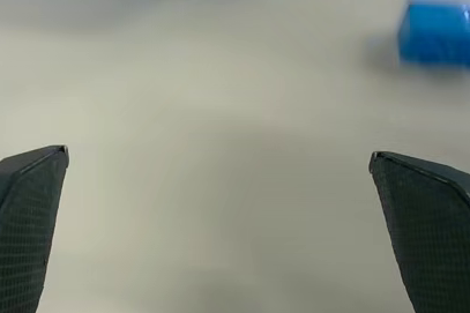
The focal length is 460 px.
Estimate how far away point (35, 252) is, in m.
0.081
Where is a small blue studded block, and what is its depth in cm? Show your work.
Position in the image: (440, 32)
Edges: (450, 65), (453, 1)
Size in pixels = sqrt((453 - 450)**2 + (65 - 1)**2) = 64 px
Actual size ~ 2.3 cm
Distance from the camera = focal length * actual size / size in pixels = 460 * 2.3 / 64 = 16.5 cm
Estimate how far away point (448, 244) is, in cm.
7.3
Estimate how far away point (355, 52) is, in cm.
16.8
